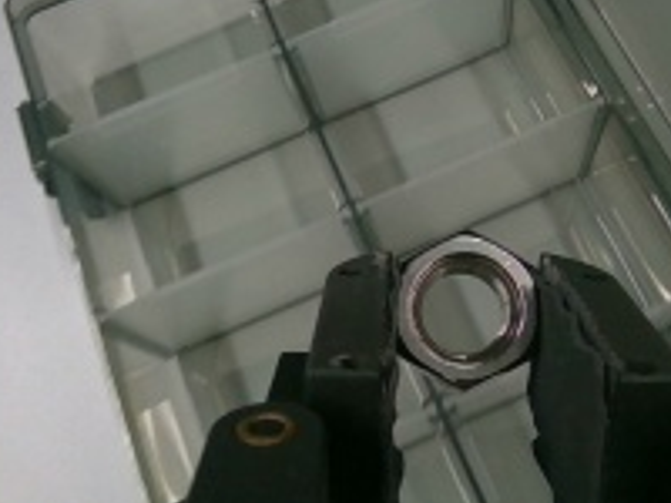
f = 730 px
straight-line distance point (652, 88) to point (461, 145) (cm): 5.8
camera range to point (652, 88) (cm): 20.5
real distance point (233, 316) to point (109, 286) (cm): 4.5
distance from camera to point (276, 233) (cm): 21.4
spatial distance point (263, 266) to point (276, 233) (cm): 4.0
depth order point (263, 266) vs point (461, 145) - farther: point (461, 145)
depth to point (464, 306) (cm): 19.7
